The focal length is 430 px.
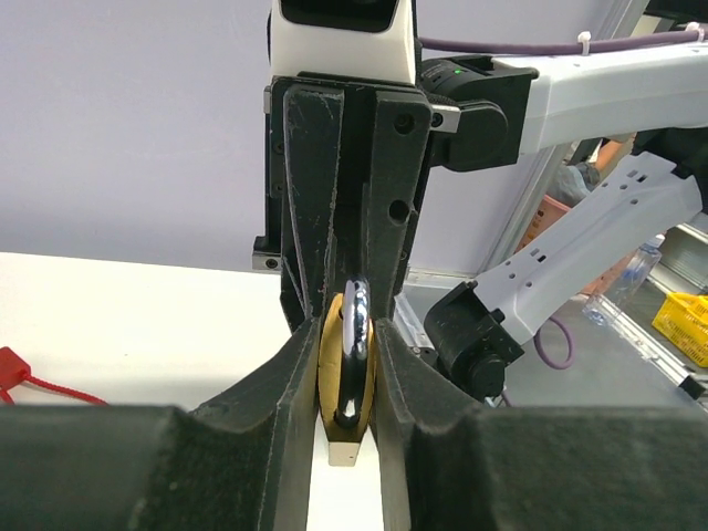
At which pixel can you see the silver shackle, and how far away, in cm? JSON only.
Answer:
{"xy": [354, 333], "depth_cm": 11.6}

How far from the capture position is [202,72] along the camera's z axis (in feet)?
1.687

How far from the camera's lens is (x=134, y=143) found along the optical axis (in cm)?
53.6

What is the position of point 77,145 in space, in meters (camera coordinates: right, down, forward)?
(-0.339, -0.154, 0.519)

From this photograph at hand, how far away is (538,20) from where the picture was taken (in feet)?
1.926

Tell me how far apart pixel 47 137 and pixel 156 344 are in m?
0.288

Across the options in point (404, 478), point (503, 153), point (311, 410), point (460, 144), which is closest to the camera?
point (404, 478)

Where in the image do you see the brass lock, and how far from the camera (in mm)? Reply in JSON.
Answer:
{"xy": [330, 358], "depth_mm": 122}

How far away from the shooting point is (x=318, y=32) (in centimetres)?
15.3

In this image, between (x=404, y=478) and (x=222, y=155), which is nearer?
(x=404, y=478)

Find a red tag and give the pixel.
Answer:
(12, 366)

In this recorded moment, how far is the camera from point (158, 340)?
0.459m

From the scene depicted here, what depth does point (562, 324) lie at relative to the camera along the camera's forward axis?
0.696m

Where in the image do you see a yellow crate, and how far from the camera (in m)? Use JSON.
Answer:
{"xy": [686, 325], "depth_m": 2.677}

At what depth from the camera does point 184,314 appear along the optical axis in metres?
0.504

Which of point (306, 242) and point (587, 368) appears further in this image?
point (587, 368)

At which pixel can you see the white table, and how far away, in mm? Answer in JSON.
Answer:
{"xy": [167, 321], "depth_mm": 488}

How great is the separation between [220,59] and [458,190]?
40.6cm

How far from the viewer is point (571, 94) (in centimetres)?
27.2

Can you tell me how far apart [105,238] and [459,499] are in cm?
65.2

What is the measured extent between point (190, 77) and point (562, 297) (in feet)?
1.576

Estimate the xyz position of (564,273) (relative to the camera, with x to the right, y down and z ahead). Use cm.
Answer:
(18.3, 0.2, 37.5)
